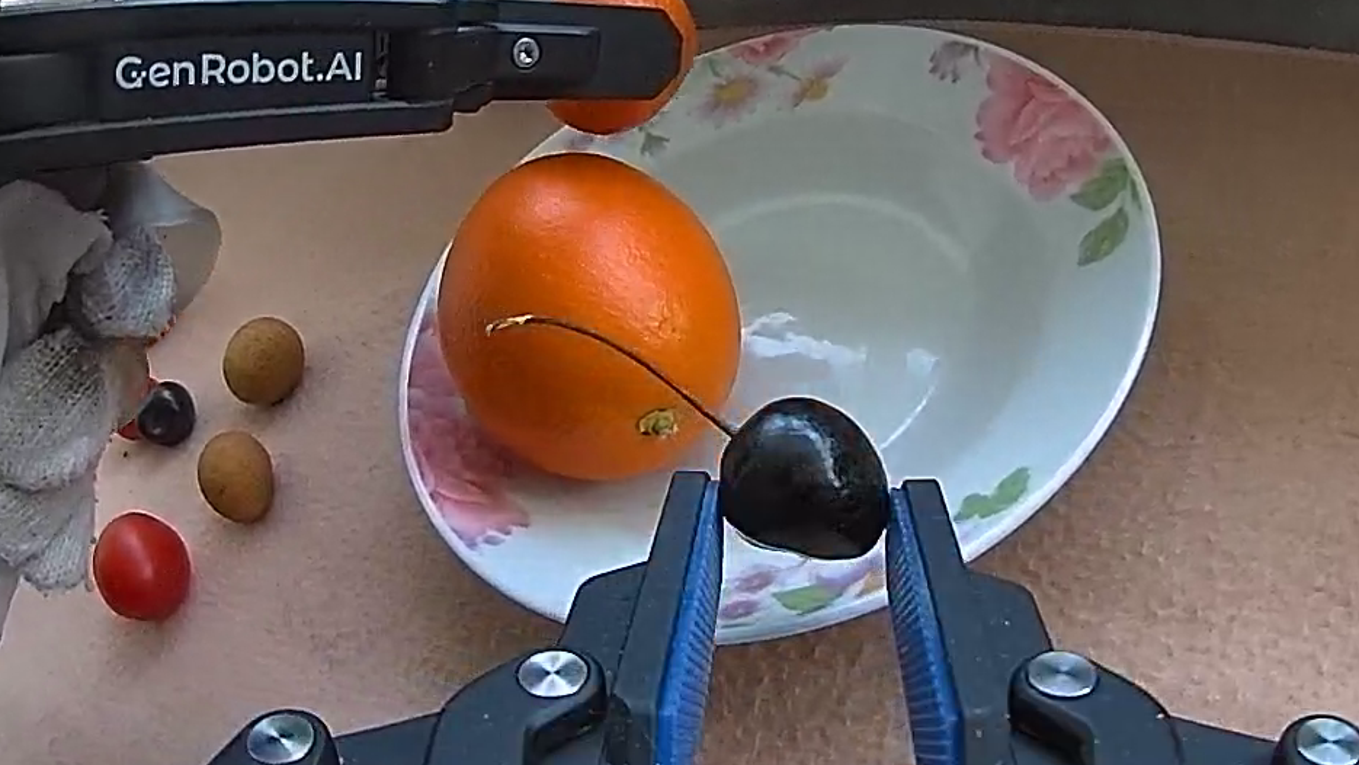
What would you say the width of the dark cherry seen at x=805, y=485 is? It measures about 23 millimetres.
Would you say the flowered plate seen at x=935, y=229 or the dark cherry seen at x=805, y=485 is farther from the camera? The flowered plate, by depth.
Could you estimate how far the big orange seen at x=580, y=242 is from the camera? The big orange seen at x=580, y=242 sits about 171 millimetres away.
